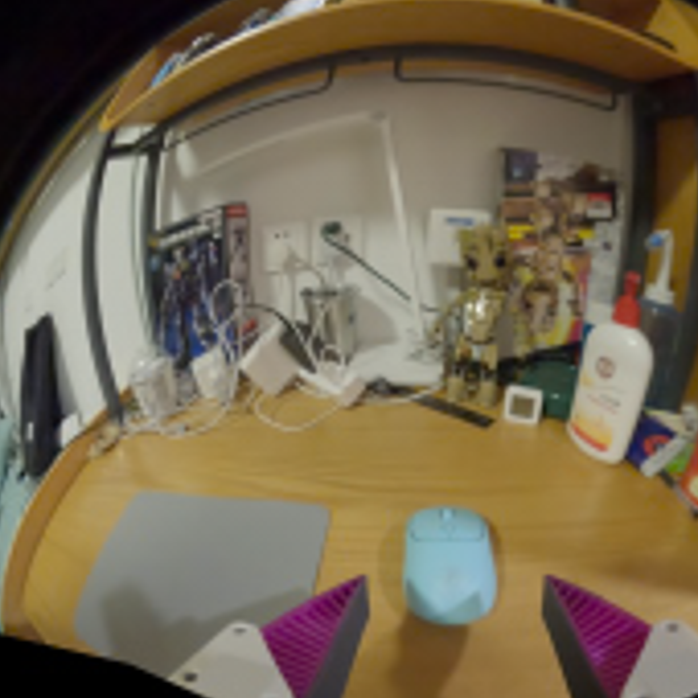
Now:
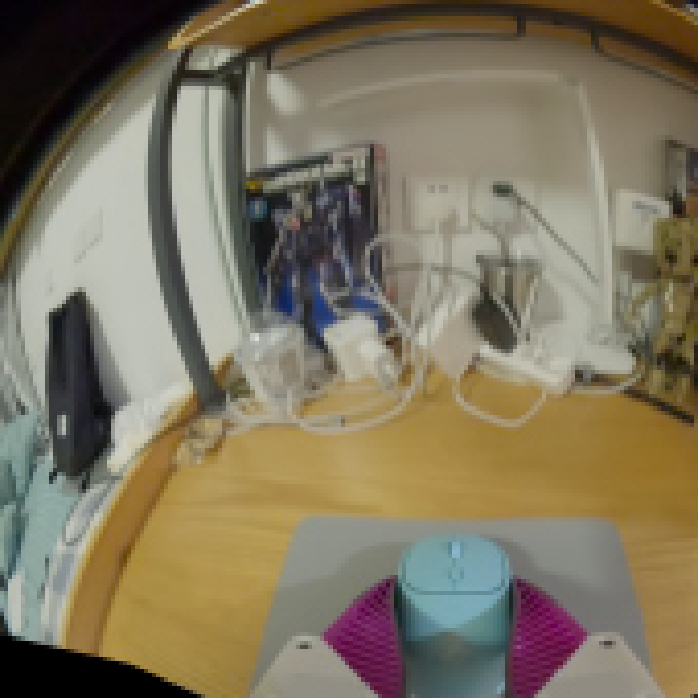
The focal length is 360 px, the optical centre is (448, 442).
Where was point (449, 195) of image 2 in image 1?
[290, 239]
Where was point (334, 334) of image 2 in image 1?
[197, 362]
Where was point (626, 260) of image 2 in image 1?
[452, 277]
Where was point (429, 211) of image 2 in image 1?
[274, 255]
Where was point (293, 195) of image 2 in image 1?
[176, 251]
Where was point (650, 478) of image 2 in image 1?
[395, 474]
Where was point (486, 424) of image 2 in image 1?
[276, 430]
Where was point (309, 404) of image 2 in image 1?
[173, 417]
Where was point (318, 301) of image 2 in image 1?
[192, 336]
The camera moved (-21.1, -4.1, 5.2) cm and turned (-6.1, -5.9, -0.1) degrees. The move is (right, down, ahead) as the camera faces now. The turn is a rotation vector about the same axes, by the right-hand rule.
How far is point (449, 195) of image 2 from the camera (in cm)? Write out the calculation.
In image 1: (290, 239)
Lens distortion: too large to triangulate
Estimated depth ≈ 41.1 cm
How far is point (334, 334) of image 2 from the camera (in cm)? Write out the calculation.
In image 1: (197, 362)
Lens distortion: too large to triangulate
Estimated depth ≈ 43.6 cm
